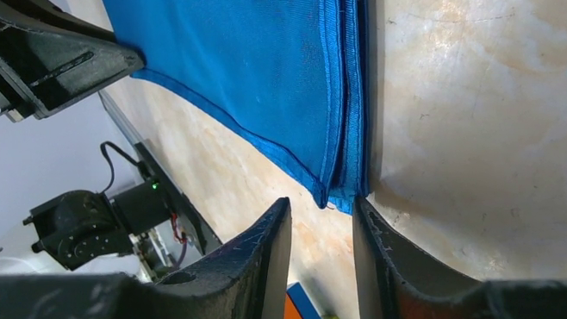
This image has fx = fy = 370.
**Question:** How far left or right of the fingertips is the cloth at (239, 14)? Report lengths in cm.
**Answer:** left 3.7 centimetres

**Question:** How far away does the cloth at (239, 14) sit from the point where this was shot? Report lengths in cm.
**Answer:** about 16.6 centimetres

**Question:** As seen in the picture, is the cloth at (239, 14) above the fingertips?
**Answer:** yes

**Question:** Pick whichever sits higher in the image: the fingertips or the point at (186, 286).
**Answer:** the fingertips

